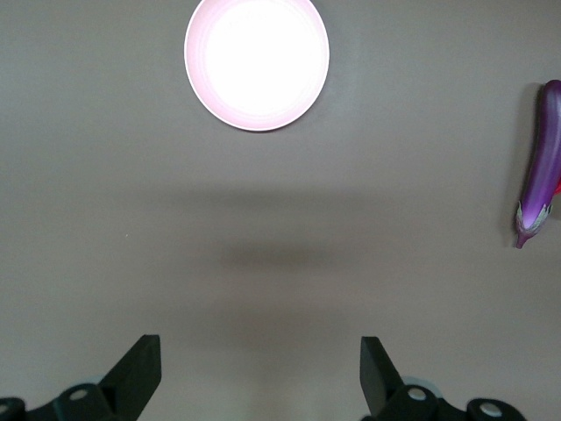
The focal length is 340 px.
Input: Could you estimate how far the round pale pink plastic plate located at (x=258, y=53) is from the fingertips of the gripper?
A) 0.427 m
B) 0.200 m
C) 0.093 m
Output: A)
